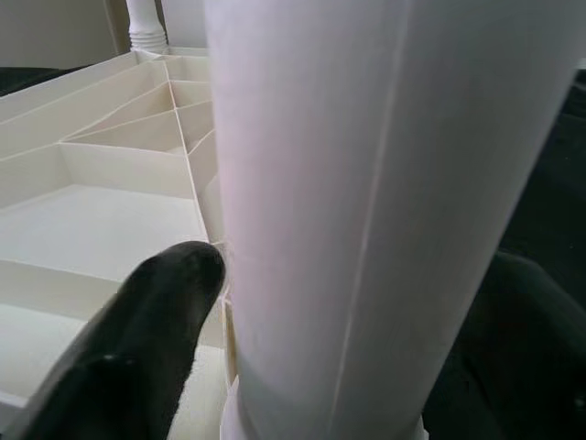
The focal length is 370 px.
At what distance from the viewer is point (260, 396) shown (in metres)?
0.070

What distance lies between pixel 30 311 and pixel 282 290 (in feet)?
0.479

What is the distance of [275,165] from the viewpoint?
5.0 centimetres

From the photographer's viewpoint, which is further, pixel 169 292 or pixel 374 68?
pixel 169 292

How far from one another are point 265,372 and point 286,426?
1.3 centimetres

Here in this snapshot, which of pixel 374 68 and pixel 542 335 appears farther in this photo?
pixel 542 335

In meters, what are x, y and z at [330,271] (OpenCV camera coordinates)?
(0.005, 0.008, 0.052)

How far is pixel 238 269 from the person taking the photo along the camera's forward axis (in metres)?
0.062

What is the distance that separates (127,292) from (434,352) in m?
0.054

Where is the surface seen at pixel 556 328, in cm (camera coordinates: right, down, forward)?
(4.3, 1.8, 6.1)

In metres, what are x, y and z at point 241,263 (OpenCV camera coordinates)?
(-0.009, 0.008, 0.060)

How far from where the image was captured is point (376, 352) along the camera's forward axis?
5.7 centimetres

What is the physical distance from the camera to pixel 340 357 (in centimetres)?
5.8

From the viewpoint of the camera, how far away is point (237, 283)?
0.064 metres

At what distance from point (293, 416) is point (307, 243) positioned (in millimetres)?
36

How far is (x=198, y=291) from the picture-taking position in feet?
0.252

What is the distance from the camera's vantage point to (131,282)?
0.070m

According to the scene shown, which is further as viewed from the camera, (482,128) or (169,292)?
(169,292)

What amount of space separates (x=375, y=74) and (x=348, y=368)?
0.044m

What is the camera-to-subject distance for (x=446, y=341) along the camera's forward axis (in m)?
0.063

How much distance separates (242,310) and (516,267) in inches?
2.06
